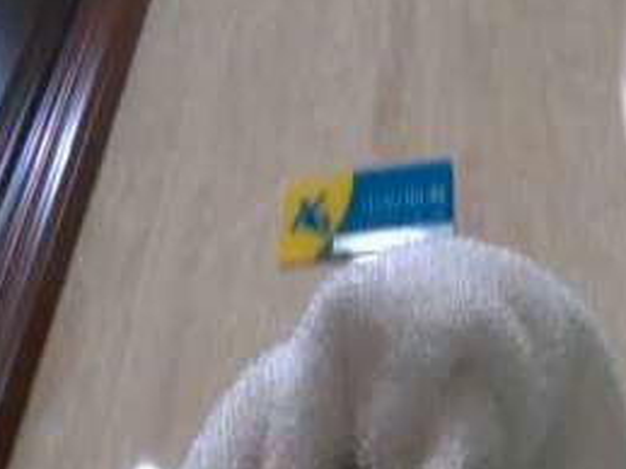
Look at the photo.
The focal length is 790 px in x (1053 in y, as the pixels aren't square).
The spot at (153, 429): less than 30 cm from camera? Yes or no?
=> no
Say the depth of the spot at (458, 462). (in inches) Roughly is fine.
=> 8
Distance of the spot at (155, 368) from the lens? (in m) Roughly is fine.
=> 0.51
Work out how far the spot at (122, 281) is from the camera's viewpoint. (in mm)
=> 559
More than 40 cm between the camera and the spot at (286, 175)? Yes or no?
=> yes
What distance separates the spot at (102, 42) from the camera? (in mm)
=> 689
